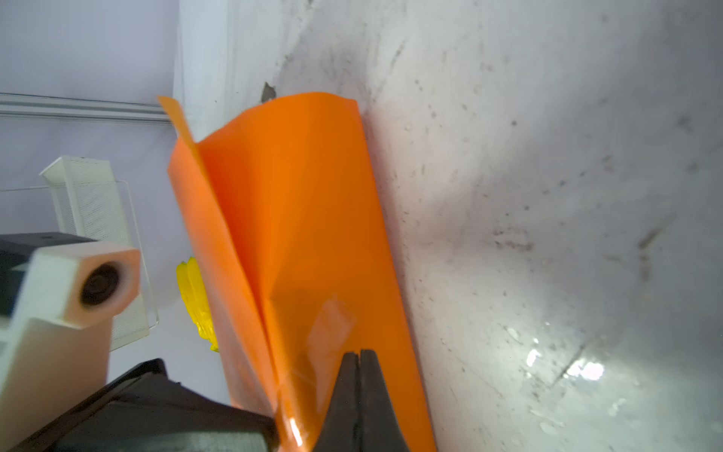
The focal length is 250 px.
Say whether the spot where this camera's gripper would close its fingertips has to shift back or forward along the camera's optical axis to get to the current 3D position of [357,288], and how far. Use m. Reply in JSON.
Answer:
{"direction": "forward", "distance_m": 0.028}

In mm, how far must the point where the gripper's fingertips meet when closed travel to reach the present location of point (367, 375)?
17

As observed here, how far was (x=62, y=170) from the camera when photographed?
454 mm

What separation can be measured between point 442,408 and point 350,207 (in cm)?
11.5

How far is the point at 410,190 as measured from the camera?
0.429 ft

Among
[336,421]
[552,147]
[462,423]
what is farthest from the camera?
[462,423]

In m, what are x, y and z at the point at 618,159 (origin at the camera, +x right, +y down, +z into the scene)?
(0.076, -0.016, 0.073)

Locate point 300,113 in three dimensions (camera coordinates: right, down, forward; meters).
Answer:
(-0.025, -0.044, 0.113)

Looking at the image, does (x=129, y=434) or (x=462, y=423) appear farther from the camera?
(x=462, y=423)

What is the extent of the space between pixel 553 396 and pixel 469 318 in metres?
0.037

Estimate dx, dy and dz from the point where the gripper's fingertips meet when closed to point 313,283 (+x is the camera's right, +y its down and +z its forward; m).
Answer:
(-0.018, -0.024, 0.018)

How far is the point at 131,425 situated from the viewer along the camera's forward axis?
110 mm

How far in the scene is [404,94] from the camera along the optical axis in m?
0.123

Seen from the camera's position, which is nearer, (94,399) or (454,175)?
(454,175)

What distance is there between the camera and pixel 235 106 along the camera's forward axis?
0.976 feet

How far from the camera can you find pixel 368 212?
13.2cm

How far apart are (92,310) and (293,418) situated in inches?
3.99

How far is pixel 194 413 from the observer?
0.390 feet

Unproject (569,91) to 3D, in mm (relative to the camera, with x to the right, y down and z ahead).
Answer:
(66, -37, 79)

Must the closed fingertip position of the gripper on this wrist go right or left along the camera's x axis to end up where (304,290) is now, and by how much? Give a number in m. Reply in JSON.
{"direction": "left", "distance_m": 0.021}

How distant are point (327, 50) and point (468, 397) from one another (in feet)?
0.652

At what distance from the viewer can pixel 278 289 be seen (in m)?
0.105

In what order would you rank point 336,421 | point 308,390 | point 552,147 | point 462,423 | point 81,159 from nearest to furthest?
point 336,421 → point 552,147 → point 308,390 → point 462,423 → point 81,159

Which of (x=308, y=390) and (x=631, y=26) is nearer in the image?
(x=631, y=26)

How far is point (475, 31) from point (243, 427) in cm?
18.2

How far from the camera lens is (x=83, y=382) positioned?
0.131 meters

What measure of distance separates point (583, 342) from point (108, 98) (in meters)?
0.861
